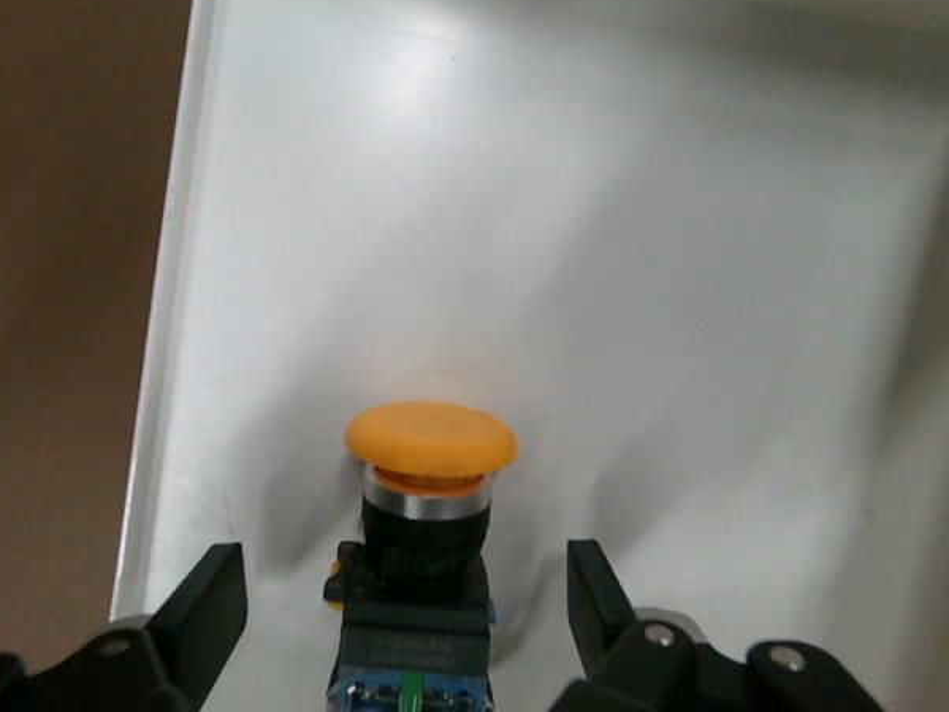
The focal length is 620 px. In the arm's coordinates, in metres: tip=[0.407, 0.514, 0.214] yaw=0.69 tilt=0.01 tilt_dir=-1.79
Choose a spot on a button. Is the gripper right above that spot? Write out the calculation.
Button: pixel (426, 498)
Spot straight below the gripper: (405, 557)
Error right in the image ≈ 0.008 m
Error up in the image ≈ 0.028 m
Image right, in the arm's axes = (cos(yaw), sin(yaw)) = (cos(0.69), sin(0.69)) = (0.771, 0.637)
Image up, in the arm's axes = (-sin(yaw), cos(yaw)) = (-0.637, 0.771)
Move = error right · image right + error up · image up = 0.008 · (0.771, 0.637) + 0.028 · (-0.637, 0.771) = (-0.012, 0.027) m
New position = tip + move = (0.407, 0.514) + (-0.012, 0.027) = (0.395, 0.541) m
Distance to move = √((-0.012)² + 0.027²) = 0.030 m
Lined up (within 0.02 m)? 0.030 ≥ 0.02, so no
